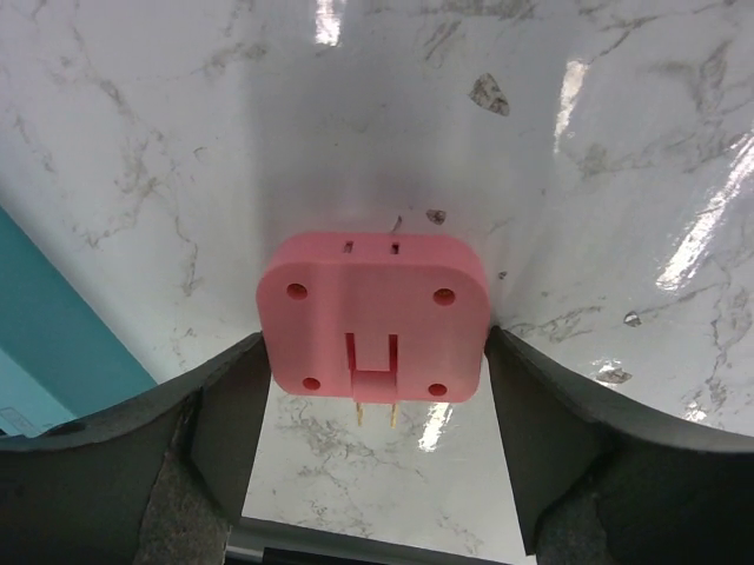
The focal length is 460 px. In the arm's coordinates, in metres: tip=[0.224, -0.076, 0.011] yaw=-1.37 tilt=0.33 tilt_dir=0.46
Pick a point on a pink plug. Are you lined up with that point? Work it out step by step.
Pink plug: at (372, 317)
Going straight down, the gripper lands at: (378, 341)
Error right in the image ≈ 0.000 m
Error up in the image ≈ 0.020 m
Image right, in the arm's axes = (cos(yaw), sin(yaw)) = (cos(-1.37), sin(-1.37)) = (0.199, -0.980)
Image up, in the arm's axes = (-sin(yaw), cos(yaw)) = (0.980, 0.199)
Move = error right × image right + error up × image up = 0.000 × (0.199, -0.980) + 0.020 × (0.980, 0.199) = (0.020, 0.004) m
Target = tip + move = (0.224, -0.076) + (0.020, 0.004) = (0.244, -0.072) m
Distance to move = √(0.020² + 0.004²) = 0.02040 m
Lined up (within 0.02 m)? 0.02040 ≥ 0.02, so no
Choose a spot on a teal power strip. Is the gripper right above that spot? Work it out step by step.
Teal power strip: at (66, 370)
Going straight down, the gripper lands at: (378, 341)
Error right in the image ≈ -0.098 m
Error up in the image ≈ -0.005 m
Image right, in the arm's axes = (cos(yaw), sin(yaw)) = (cos(-1.37), sin(-1.37)) = (0.199, -0.980)
Image up, in the arm's axes = (-sin(yaw), cos(yaw)) = (0.980, 0.199)
Move = error right × image right + error up × image up = -0.098 × (0.199, -0.980) + (-0.005) × (0.980, 0.199) = (-0.024, 0.095) m
Target = tip + move = (0.224, -0.076) + (-0.024, 0.095) = (0.200, 0.019) m
Distance to move = √((-0.024)² + 0.095²) = 0.098 m
Lined up (within 0.02 m)? 0.098 ≥ 0.02, so no
